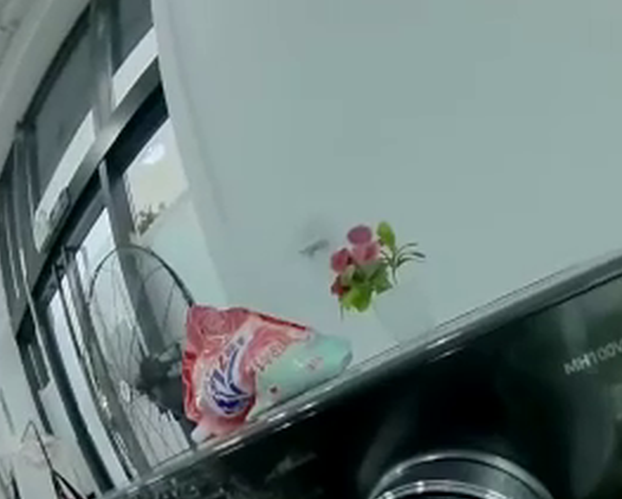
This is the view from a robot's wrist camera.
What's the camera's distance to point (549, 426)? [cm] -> Around 7.3 cm.
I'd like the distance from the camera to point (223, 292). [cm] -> Around 125.5 cm.
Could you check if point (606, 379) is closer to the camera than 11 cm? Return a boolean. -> True
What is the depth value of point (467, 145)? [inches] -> Around 32.7 in.
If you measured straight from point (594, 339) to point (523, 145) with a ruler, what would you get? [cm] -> Around 83.8 cm.
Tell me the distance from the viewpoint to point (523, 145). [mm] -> Around 751 mm.
